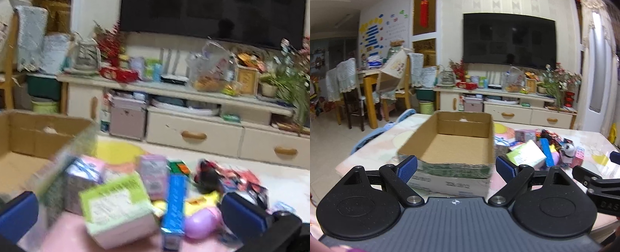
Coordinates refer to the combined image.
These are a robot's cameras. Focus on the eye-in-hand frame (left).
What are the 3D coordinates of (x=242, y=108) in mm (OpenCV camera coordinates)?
(475, -94, 1465)

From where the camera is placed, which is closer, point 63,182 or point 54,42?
point 63,182

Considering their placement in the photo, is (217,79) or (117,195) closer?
(117,195)

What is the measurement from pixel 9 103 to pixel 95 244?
4.905ft

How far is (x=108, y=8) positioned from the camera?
66.72 inches

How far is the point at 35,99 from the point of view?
5.632ft

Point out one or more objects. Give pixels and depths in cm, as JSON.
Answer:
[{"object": "long blue box", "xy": [174, 206], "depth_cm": 35.1}, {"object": "purple egg", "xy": [202, 220], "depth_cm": 37.1}, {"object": "green-and-pink carton", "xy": [119, 210], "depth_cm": 32.1}]

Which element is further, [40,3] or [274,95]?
[40,3]

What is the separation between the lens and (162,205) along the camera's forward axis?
0.389 m

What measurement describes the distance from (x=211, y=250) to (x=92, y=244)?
16.2 cm

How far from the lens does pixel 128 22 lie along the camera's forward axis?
5.476 feet

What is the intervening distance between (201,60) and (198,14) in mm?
330

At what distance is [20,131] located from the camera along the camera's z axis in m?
0.527

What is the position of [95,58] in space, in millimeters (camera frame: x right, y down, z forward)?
(-360, -412, 1649)

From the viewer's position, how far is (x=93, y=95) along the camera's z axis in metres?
1.585

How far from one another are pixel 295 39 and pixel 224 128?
0.718m

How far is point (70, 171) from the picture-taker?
38.1 cm

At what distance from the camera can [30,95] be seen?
1726 millimetres
